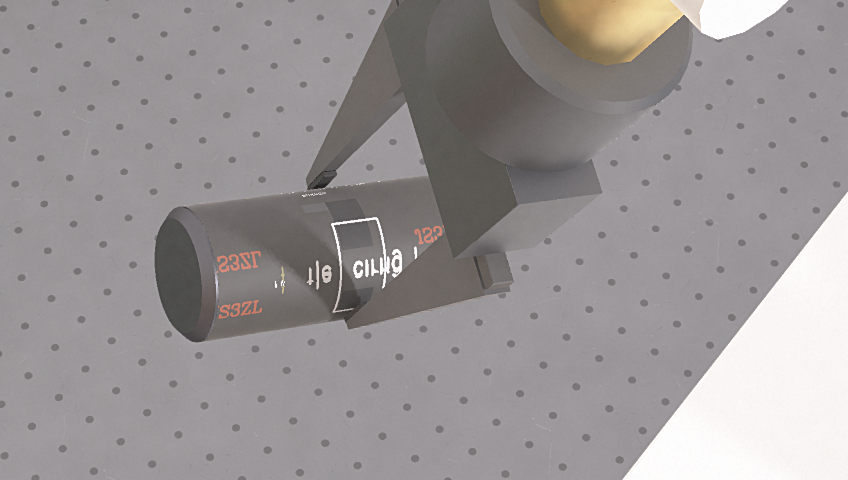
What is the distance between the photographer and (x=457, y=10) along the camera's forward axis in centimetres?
80.3

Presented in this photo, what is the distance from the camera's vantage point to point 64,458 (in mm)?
2065

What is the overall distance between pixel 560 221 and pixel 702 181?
4.514ft

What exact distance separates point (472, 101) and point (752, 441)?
569 mm

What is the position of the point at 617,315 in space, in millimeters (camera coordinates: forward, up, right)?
(2143, -66, 168)

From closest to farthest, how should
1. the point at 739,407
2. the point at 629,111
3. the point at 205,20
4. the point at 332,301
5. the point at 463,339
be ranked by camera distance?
the point at 629,111 → the point at 332,301 → the point at 739,407 → the point at 463,339 → the point at 205,20

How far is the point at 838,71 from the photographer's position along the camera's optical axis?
227.9 centimetres

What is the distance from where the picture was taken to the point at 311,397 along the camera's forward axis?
6.883ft

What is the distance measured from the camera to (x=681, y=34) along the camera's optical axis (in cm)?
80.4

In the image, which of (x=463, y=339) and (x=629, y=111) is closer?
(x=629, y=111)

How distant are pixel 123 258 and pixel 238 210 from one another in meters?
1.23

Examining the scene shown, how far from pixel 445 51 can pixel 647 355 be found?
133.8 cm

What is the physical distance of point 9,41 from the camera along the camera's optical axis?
2.28 m

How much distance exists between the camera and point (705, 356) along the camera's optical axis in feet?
6.97

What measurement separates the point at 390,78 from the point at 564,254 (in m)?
1.27

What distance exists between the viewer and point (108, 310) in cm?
213.8

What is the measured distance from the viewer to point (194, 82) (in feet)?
7.42

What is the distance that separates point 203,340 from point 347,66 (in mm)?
1338

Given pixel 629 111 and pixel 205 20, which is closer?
pixel 629 111

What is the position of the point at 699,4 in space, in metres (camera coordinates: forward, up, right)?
(0.713, 0.068, 0.080)

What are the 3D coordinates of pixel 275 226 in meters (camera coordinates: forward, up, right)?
(0.948, 0.005, -0.057)

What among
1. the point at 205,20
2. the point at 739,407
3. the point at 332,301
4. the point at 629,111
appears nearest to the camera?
the point at 629,111
